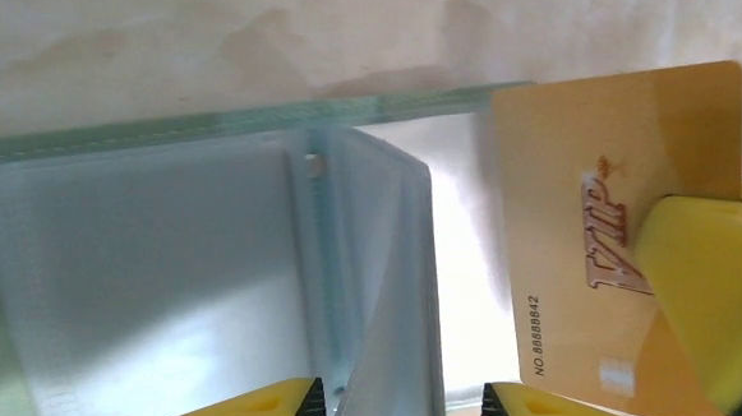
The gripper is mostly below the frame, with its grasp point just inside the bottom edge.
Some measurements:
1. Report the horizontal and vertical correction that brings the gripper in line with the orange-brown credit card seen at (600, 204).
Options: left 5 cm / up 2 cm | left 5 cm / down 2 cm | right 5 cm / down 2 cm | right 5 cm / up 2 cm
right 5 cm / up 2 cm
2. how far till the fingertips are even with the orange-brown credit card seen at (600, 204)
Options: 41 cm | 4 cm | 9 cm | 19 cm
4 cm
